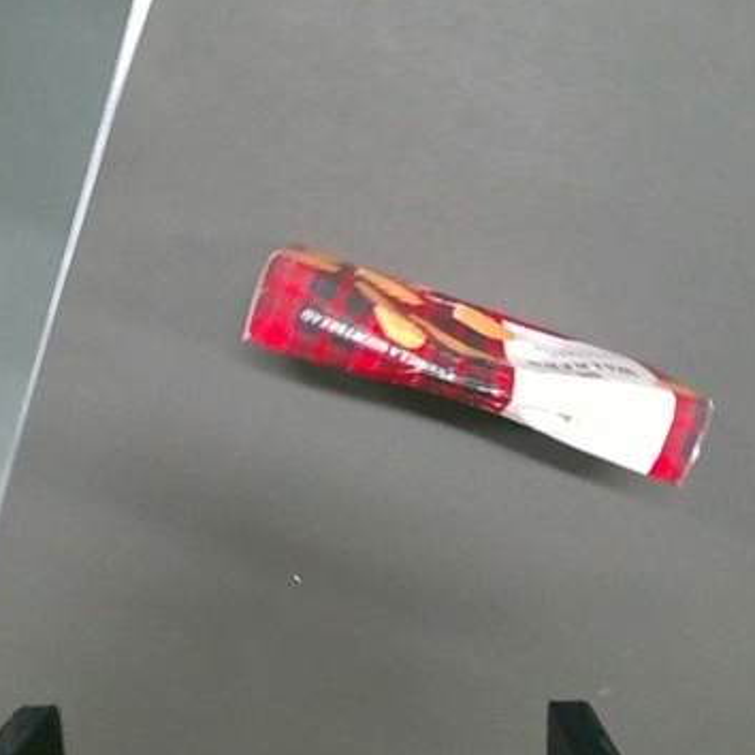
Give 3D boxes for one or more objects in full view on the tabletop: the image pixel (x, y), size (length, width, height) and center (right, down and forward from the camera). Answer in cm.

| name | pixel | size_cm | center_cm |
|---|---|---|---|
| red plaid cookie package | [318, 308] | [20.9, 4.7, 11.5] | [4.8, -1.2, 41.6] |

